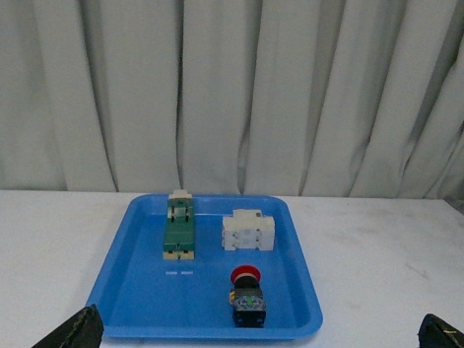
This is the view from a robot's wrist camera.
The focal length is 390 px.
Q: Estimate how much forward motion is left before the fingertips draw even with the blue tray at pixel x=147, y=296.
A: The approach depth from the fingertips to the blue tray at pixel x=147, y=296 is about 309 millimetres.
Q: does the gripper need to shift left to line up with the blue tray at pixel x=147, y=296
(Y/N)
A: Y
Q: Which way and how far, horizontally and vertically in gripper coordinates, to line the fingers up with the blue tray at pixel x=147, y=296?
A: To line the gripper up with the blue tray at pixel x=147, y=296 in its own frame, it should move 98 millimetres left and 253 millimetres down.
